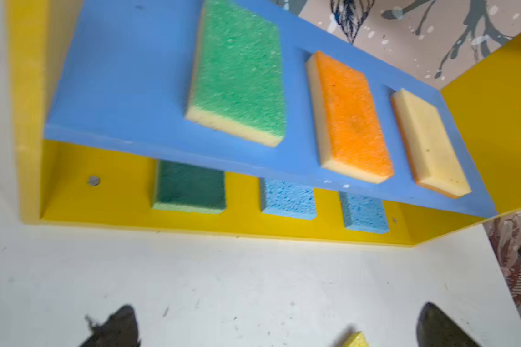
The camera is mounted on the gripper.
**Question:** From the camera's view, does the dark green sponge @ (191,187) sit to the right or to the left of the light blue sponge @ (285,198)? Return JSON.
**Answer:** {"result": "left"}

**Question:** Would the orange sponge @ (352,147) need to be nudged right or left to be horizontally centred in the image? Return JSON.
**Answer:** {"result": "left"}

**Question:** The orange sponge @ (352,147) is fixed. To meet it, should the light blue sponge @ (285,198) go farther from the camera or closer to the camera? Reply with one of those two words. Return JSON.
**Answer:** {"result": "closer"}

